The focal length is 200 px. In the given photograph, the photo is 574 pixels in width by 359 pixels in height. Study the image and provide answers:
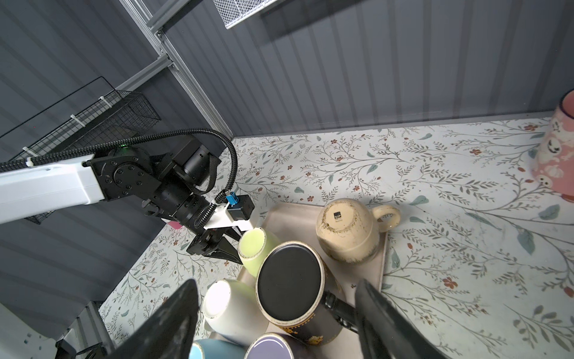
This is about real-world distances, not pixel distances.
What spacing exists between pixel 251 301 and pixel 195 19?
72.2cm

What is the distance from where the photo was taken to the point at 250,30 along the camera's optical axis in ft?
1.79

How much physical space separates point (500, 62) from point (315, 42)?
0.35 m

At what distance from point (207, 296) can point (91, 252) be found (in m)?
0.55

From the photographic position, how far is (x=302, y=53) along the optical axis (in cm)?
52.2

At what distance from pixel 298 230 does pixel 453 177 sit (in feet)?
1.00

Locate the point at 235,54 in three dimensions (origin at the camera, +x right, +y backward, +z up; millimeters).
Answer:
(-133, -625, 352)

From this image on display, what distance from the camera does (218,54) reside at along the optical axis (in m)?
0.66

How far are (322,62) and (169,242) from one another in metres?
0.66

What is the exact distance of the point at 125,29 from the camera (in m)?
0.66

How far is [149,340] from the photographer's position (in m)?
0.06

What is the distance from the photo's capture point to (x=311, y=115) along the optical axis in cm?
65.0

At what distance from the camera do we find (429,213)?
34.7cm

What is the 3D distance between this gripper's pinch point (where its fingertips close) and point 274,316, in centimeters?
18.2

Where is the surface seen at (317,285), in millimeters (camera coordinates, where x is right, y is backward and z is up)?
(48, -242, -123)

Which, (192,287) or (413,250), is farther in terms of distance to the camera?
(413,250)

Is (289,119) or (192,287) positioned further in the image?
(289,119)

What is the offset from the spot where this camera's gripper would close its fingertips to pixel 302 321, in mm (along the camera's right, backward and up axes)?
(27, -129, -100)

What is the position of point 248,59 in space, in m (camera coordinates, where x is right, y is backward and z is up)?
(-0.089, -0.614, 0.332)

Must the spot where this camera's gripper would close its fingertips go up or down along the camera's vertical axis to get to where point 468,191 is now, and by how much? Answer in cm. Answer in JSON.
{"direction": "up", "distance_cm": 2.7}

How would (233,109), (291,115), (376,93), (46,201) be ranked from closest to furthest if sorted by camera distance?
1. (46,201)
2. (376,93)
3. (291,115)
4. (233,109)

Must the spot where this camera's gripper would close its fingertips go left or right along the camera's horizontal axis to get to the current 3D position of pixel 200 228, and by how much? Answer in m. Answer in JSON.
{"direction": "left", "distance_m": 0.128}

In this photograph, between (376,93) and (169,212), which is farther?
(376,93)

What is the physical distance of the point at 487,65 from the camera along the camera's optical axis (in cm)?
37.1

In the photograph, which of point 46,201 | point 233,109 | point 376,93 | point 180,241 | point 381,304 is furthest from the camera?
point 233,109

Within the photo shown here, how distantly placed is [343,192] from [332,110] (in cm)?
26.1

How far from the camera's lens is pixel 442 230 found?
322mm
